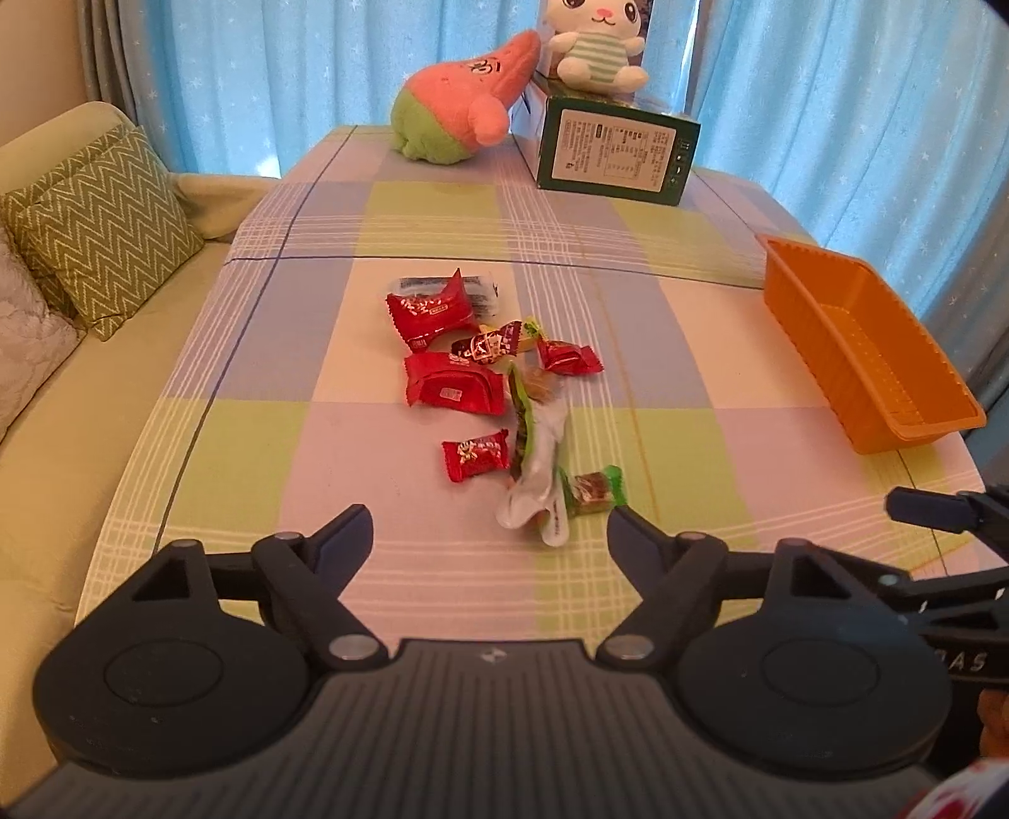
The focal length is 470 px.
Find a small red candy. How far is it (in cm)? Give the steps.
Pixel: (474, 456)
Edges: (445, 463), (507, 449)
Apparent span = √((507 − 445)² + (463 − 449)²) = 64 px
Actual span ≈ 3.6 cm
Distance = focal length × actual span / apparent span = 470 × 3.6 / 64 = 26.4 cm
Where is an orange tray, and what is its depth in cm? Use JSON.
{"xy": [891, 388], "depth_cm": 38.2}
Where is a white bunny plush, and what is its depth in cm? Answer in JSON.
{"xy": [597, 38], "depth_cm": 42.9}
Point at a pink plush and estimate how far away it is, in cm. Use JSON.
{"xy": [467, 95], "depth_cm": 50.6}
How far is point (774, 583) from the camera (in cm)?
7.1
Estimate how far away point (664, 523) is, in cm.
26.7
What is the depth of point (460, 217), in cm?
47.3
